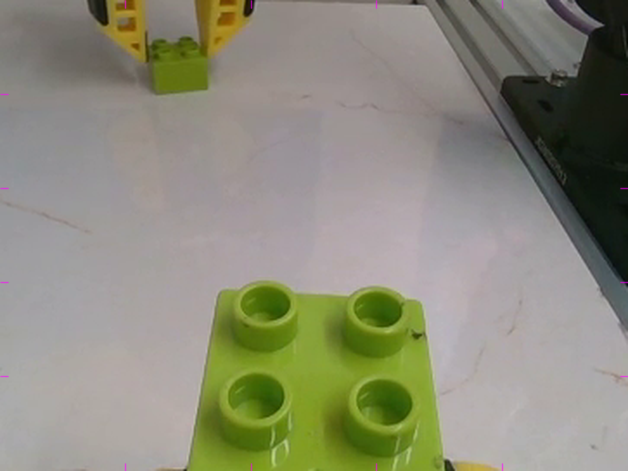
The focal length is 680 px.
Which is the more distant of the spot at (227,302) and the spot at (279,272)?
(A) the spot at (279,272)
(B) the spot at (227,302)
A
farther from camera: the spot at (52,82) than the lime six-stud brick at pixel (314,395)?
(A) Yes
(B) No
A
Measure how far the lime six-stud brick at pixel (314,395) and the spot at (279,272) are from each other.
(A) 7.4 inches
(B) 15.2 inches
A
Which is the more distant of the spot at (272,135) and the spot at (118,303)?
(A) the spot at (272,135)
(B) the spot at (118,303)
A
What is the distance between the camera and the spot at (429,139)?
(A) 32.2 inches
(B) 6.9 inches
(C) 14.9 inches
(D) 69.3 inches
C
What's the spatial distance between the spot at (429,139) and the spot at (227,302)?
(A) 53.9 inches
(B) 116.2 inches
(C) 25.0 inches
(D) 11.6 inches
D
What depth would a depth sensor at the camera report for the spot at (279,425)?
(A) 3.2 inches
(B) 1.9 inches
A
